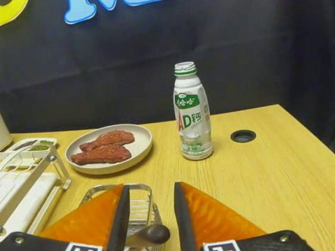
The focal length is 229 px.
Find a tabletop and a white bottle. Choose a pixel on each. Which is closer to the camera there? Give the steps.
Tabletop: pixel (294, 185), depth ~ 26.5 cm
White bottle: pixel (192, 111), depth ~ 38.1 cm
Compare the depths: 26.5 < 38.1
Closer: tabletop
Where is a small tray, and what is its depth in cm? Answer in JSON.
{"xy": [33, 142], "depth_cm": 60.9}
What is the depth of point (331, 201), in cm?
20.2
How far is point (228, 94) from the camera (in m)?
0.631
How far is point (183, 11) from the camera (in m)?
0.586
